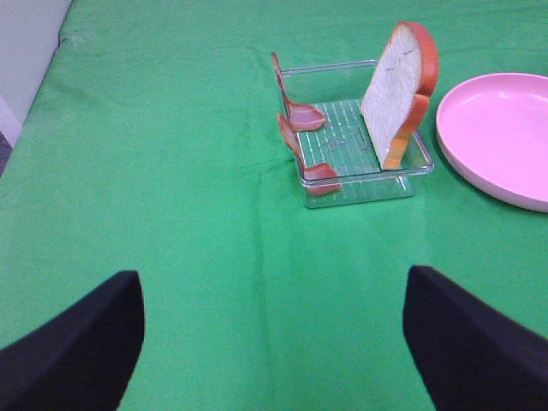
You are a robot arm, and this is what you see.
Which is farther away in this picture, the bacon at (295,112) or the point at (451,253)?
the bacon at (295,112)
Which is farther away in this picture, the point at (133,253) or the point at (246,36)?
the point at (246,36)
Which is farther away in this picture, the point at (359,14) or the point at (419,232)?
the point at (359,14)
